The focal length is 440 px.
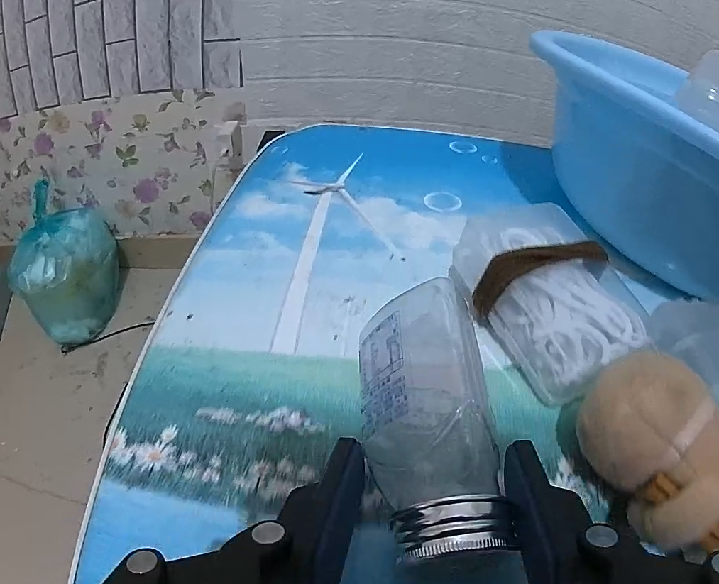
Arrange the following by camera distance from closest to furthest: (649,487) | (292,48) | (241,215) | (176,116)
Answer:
1. (649,487)
2. (241,215)
3. (292,48)
4. (176,116)

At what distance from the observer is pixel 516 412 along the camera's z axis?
0.463 feet

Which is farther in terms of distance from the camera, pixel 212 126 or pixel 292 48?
pixel 212 126

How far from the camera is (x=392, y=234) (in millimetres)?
215

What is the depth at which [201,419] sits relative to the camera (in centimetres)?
14.1

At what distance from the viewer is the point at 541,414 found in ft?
0.460

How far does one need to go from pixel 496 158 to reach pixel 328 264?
0.160 meters

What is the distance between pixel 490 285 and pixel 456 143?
0.599ft

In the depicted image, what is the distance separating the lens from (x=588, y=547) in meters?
0.060

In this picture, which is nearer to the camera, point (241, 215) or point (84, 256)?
point (241, 215)

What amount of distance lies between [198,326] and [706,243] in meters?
0.227

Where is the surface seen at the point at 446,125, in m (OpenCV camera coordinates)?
(0.147, -0.303, 0.734)

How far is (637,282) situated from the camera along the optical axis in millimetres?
194

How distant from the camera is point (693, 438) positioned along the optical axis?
8.3 cm

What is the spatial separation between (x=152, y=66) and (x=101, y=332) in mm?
579

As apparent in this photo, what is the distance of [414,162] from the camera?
0.273 meters

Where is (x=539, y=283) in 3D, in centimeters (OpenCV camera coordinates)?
(6.5, -0.4, 14.9)

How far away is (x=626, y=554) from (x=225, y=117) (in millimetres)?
849

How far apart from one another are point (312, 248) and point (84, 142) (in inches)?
34.91

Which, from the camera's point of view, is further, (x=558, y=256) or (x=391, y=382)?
(x=558, y=256)

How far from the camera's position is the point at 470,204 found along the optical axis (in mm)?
238

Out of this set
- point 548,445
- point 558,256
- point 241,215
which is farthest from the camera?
point 241,215

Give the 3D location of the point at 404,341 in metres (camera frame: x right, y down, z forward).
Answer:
(0.013, 0.014, 0.125)
